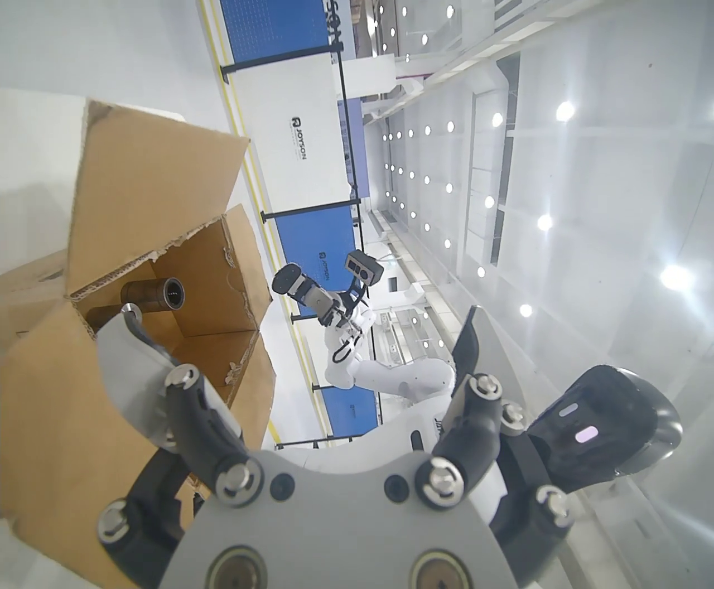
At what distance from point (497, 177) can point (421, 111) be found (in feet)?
10.877

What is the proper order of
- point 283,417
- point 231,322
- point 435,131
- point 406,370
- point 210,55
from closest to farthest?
point 231,322, point 406,370, point 210,55, point 283,417, point 435,131

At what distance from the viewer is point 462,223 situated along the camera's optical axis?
679.5 centimetres

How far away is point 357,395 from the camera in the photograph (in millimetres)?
4071

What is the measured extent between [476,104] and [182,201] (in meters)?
7.683

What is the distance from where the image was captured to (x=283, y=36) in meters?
2.180

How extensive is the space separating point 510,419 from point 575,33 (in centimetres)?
664.7

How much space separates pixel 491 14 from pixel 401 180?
13.810ft

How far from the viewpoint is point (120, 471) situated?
0.506 feet

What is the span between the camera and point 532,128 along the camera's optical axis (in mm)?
4734

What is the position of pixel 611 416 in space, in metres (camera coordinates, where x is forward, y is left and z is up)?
(0.409, -0.448, -0.194)

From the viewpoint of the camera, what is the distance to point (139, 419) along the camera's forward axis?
7.1cm

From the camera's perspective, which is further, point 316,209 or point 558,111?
point 558,111

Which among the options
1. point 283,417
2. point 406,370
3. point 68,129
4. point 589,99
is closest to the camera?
point 68,129

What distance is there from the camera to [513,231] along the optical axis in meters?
5.570

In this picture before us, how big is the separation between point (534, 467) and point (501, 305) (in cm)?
726.3

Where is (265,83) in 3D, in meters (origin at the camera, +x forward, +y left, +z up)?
(2.360, 0.692, 1.979)

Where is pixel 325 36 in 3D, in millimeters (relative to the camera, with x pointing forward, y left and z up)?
(2181, 137, 2268)

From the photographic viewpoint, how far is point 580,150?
4.091m

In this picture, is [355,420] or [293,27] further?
[355,420]

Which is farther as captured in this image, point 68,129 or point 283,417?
point 283,417

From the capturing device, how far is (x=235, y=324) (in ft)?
1.702

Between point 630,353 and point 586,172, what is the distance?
9.869 feet
